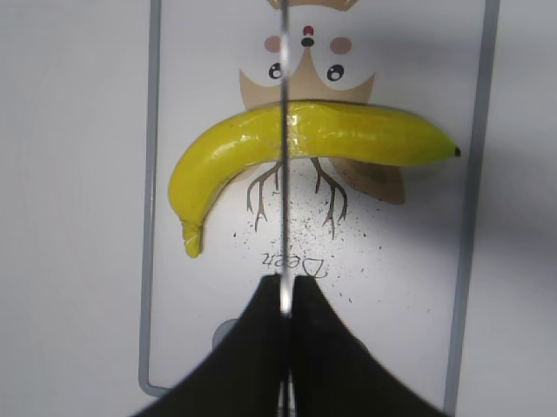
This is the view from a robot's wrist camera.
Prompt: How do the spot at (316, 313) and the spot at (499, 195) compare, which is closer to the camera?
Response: spot at (316, 313)

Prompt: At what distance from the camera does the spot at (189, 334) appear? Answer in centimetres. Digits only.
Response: 31.6

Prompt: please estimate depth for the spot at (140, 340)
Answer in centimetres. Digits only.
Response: 32.3

